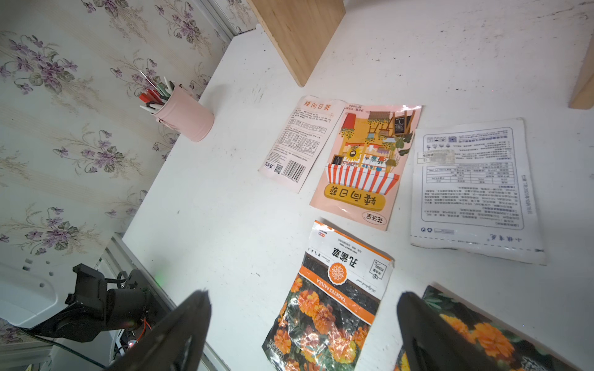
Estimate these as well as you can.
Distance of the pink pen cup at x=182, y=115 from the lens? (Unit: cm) 50.6 centimeters
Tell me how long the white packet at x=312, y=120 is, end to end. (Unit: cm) 16.8 centimeters
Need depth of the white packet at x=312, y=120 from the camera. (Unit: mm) 388 millimeters
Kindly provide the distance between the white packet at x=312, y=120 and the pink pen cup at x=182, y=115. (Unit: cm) 33.3 centimeters
